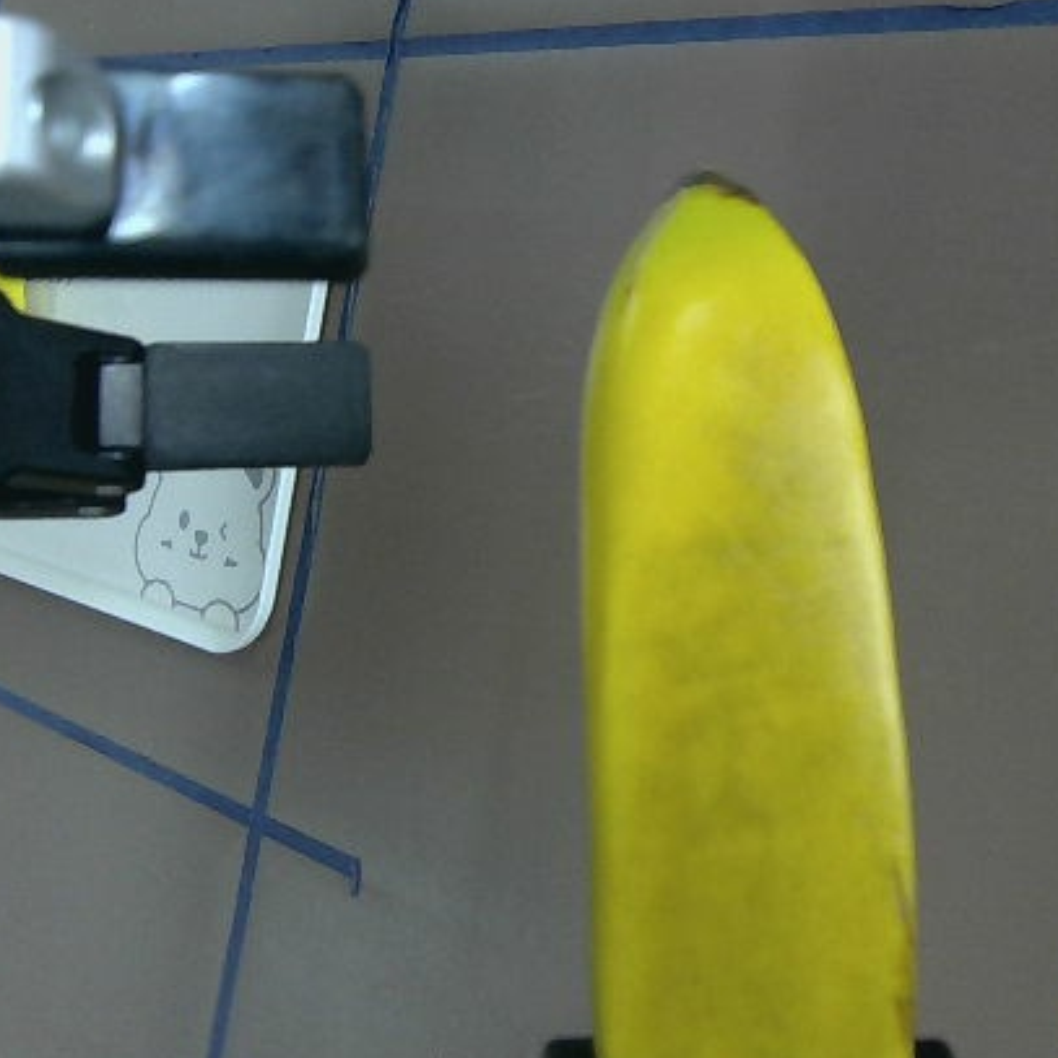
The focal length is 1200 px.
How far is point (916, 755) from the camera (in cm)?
42.9
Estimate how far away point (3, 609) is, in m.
0.76
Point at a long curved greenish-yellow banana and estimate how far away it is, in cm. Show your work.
Position in the image: (747, 731)
Edge pixels: (585, 640), (889, 631)
Size in pixels = √((889 − 585)² + (640 − 631)²) = 304 px
Real size ≈ 3.2 cm
Distance = focal length × real size ÷ size in pixels = 1200 × 3.2 ÷ 304 = 12.6 cm
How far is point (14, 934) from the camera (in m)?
0.72
